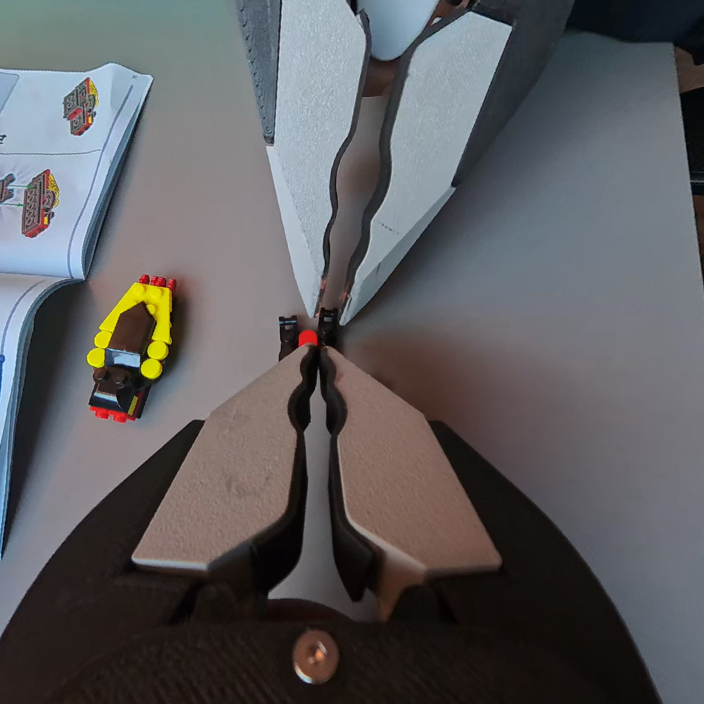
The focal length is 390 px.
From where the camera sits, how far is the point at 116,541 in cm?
6.2

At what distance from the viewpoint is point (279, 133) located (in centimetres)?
12.7

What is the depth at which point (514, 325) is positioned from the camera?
17.9 cm

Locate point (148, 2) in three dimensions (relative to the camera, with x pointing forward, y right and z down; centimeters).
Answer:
(25.2, -12.9, -21.5)

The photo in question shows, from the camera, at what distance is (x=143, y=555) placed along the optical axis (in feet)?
0.196

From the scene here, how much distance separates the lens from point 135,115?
0.215m

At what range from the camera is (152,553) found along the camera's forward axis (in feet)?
0.198

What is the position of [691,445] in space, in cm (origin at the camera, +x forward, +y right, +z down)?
(16.2, 13.1, 3.8)

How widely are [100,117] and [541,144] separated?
9.10 inches

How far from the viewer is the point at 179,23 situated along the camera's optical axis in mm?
246

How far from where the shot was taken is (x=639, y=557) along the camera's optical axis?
0.145m

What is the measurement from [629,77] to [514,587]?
27.8 cm

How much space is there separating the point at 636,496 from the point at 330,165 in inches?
6.46

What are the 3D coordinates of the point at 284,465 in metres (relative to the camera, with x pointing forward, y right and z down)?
(0.080, -0.015, 0.025)

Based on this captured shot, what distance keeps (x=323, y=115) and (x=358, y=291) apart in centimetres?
5.7

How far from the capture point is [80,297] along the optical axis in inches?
6.94

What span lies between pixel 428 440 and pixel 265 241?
0.138 metres
